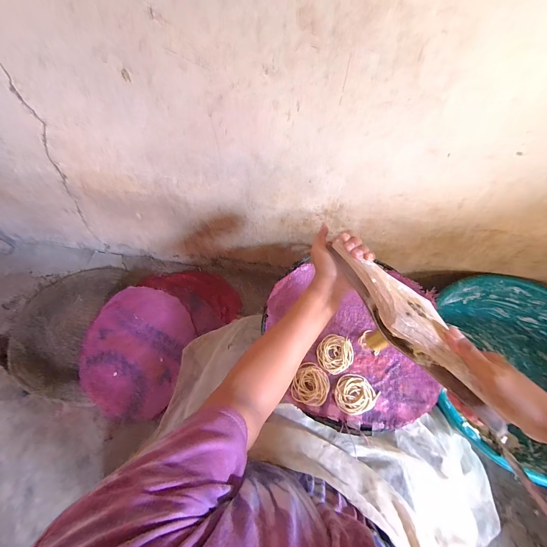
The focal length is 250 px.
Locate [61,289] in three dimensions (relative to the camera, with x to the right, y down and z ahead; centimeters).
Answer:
(-77.9, 5.7, 93.4)

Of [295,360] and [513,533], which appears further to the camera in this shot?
[513,533]

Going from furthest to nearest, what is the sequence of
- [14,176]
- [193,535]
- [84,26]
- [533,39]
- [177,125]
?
[14,176] > [177,125] > [84,26] > [533,39] > [193,535]

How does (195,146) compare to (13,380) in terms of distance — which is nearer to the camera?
(195,146)

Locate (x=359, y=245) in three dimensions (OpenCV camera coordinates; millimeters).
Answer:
(133, -44, 394)

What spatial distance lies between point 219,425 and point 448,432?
58.1 centimetres

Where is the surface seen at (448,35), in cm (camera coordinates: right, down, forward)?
(20.6, -28.0, 29.9)

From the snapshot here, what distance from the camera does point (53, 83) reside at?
0.43 m

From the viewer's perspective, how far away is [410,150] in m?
0.43

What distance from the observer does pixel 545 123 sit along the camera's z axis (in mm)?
365

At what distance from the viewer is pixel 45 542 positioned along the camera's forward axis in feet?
0.50

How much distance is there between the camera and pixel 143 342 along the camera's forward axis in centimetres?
77.0

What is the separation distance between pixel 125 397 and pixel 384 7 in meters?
0.95

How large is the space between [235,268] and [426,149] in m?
0.58

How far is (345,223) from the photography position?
1.993 ft

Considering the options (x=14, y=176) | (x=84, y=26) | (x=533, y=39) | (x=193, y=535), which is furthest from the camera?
(x=14, y=176)

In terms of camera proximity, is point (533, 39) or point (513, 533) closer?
point (533, 39)

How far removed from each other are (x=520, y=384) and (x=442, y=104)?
36.9cm

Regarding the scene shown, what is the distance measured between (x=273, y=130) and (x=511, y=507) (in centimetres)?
97.3

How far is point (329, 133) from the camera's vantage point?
42.2 centimetres

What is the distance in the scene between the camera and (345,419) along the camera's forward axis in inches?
17.58

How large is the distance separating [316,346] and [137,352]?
0.56 metres

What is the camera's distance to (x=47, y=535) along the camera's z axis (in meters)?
0.16
